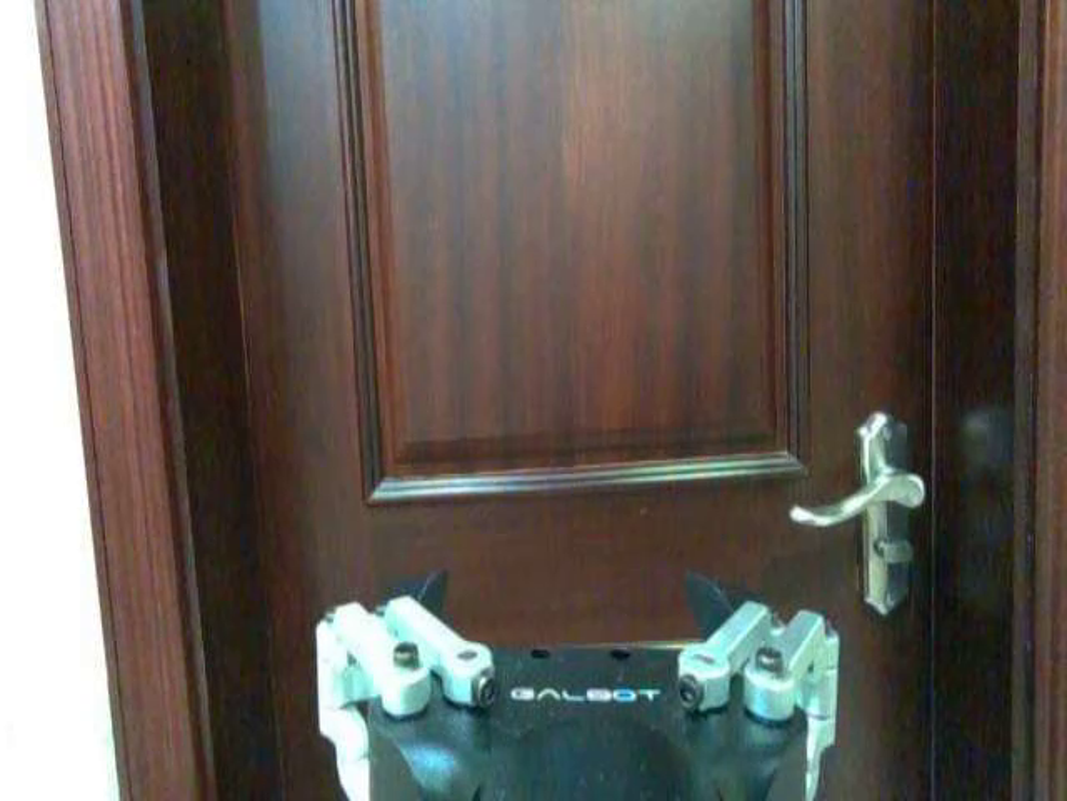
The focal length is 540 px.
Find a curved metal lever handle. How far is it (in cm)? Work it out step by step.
Position in the image: (902, 488)
Endpoints: (791, 512), (923, 483)
Span in the image = sqrt((923 - 791)^2 + (512 - 483)^2) = 135 px
Actual span ≈ 11.3 cm
Depth = focal length * actual span / span in the image = 540 * 11.3 / 135 = 45.2 cm
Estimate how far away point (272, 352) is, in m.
0.55
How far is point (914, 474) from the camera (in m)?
0.51
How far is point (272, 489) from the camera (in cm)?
55.2
